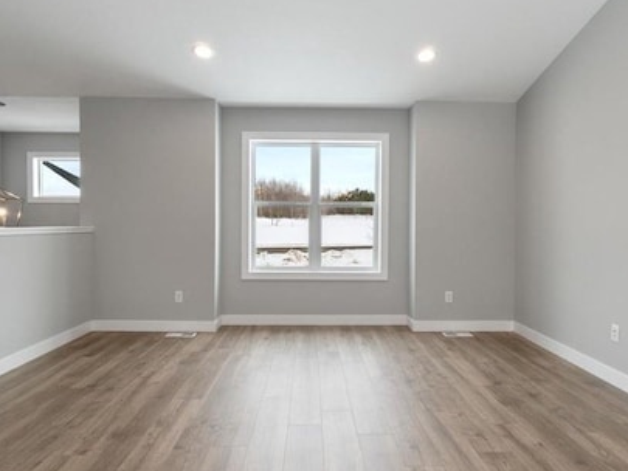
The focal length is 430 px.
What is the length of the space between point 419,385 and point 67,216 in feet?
18.4

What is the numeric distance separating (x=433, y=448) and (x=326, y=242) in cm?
312

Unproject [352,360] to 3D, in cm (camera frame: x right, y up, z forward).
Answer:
(33, -104, 356)

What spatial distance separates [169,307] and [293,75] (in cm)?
270

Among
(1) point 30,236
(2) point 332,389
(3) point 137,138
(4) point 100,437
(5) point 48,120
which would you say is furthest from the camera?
(5) point 48,120

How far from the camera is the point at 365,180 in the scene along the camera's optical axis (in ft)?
16.4

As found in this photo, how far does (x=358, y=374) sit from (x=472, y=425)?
101cm

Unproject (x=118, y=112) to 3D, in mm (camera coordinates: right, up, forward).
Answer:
(-2048, 1296, 4528)

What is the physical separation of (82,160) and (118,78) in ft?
3.19

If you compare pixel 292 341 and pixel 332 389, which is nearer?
pixel 332 389

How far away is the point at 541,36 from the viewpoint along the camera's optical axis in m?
3.54

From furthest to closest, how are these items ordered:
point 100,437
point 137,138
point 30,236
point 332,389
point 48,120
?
1. point 48,120
2. point 137,138
3. point 30,236
4. point 332,389
5. point 100,437

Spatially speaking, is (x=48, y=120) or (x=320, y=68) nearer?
(x=320, y=68)

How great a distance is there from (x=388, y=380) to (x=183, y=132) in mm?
3202

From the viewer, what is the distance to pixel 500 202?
4.58 m

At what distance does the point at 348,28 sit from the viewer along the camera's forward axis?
11.3 feet

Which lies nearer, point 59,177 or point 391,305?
point 391,305

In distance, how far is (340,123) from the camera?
15.9 feet

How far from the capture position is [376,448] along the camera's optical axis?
2.11 meters

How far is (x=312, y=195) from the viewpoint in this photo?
5009 mm

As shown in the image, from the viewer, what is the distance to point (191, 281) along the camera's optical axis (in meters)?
4.53

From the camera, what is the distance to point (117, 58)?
12.6ft

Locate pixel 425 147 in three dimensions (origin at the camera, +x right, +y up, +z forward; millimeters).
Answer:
(1200, 939, 4562)
